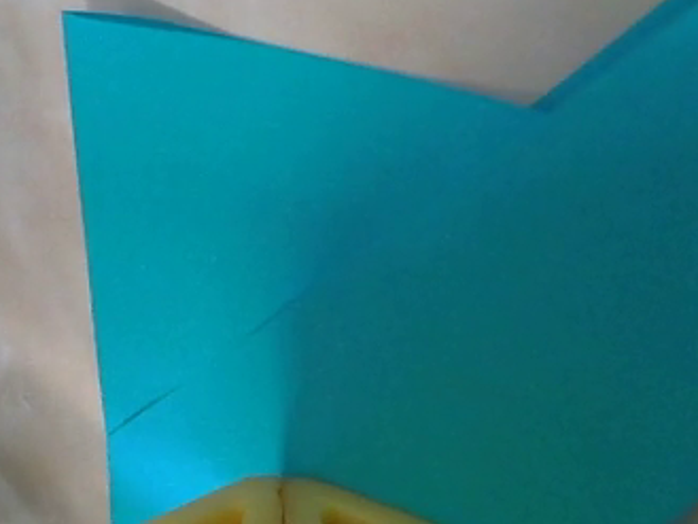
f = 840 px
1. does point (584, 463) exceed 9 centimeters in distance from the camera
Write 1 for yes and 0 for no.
0
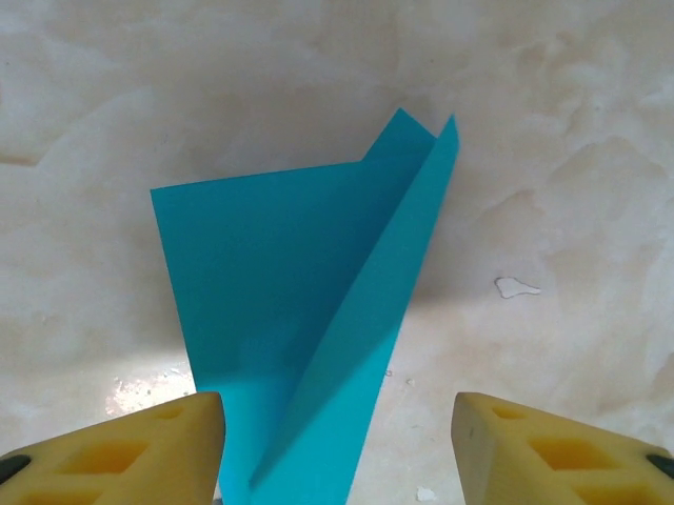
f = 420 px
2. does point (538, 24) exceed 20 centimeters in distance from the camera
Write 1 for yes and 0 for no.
0
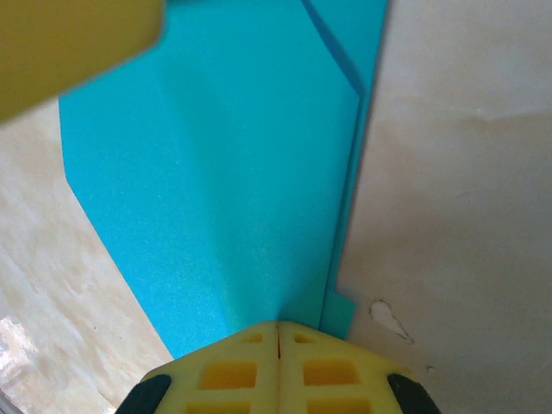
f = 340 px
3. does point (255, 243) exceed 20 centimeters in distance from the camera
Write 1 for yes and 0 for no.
0
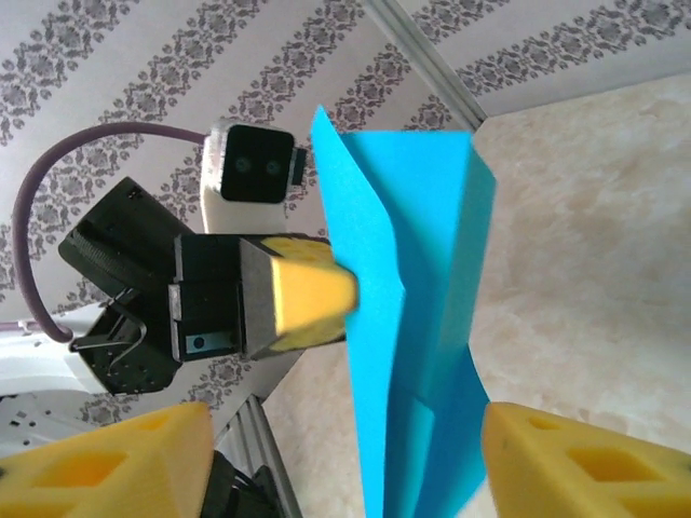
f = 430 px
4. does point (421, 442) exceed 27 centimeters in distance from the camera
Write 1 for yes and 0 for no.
0
